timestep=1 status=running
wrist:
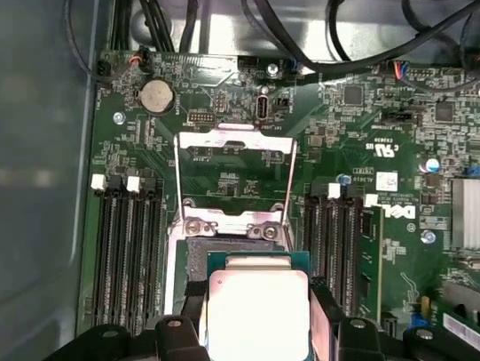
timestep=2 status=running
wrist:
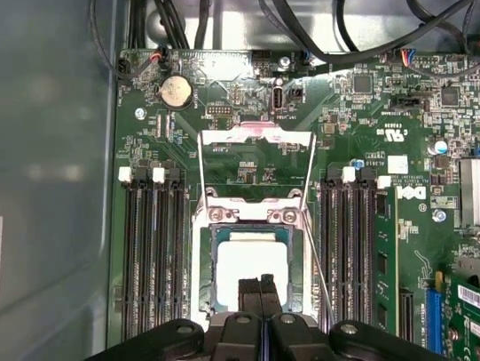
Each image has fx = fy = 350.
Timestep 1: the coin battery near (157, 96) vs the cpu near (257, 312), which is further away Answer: the coin battery
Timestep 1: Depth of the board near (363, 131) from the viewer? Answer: 8.7 inches
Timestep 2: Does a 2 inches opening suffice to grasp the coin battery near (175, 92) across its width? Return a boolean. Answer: true
